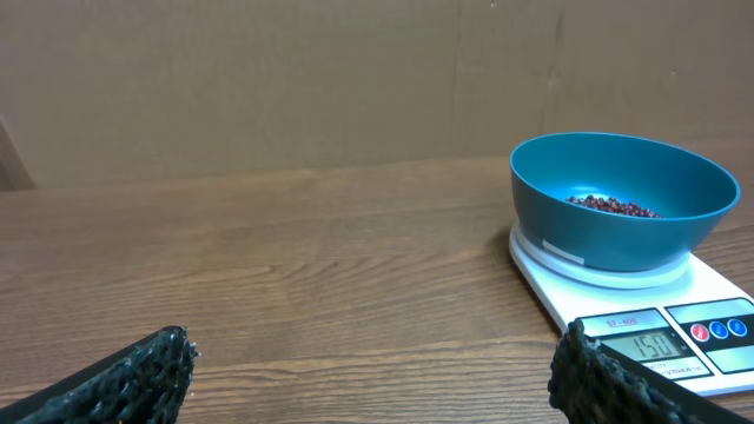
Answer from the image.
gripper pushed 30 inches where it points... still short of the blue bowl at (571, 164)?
No.
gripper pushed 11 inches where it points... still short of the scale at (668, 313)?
No.
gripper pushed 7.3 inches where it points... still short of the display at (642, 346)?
No.
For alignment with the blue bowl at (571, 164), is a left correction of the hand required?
No.
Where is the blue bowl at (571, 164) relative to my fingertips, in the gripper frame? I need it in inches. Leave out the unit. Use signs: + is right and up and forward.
+8.0, -2.3, +12.3
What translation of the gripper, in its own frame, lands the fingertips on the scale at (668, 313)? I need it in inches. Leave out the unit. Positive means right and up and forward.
+8.7, -4.9, +6.1
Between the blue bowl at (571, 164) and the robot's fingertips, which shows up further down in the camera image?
The robot's fingertips.
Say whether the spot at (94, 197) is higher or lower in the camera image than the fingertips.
Higher.
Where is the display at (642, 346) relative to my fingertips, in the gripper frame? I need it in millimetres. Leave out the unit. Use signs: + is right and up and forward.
+186, -130, +128
